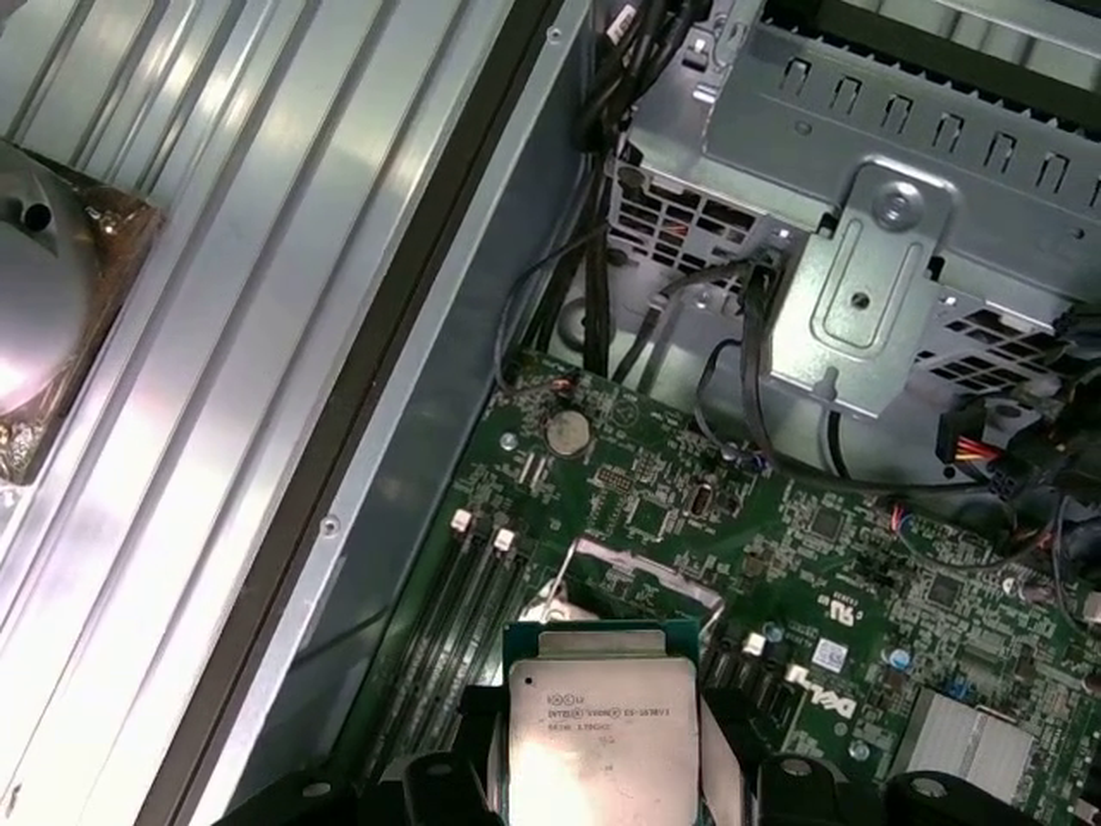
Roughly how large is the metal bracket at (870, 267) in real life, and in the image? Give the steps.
Physical size ≈ 8.5 cm
Edges: (821, 398), (906, 174)
Apparent size = √((906 − 821)² + (398 − 174)²) = 240 px
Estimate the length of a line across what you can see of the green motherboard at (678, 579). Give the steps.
Physical size ≈ 28.2 cm
Edges: (418, 560), (1052, 608)
Apparent size = √((1052 − 418)² + (608 − 560)²) = 636 px
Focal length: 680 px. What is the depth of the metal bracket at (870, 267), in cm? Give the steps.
Depth = focal length × physical size / apparent size = 680 × 8.5 / 240 = 24.1 cm
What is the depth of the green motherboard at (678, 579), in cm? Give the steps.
Depth = focal length × physical size / apparent size = 680 × 28.2 / 636 = 30.2 cm
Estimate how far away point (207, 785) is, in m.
0.158
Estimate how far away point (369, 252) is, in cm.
35.5
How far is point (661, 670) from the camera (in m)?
0.145
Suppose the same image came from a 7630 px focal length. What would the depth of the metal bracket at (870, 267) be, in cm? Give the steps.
Depth = focal length × physical size / apparent size = 7630 × 8.5 / 240 = 270.2 cm
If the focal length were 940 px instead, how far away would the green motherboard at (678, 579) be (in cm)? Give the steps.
Depth = focal length × physical size / apparent size = 940 × 28.2 / 636 = 41.7 cm
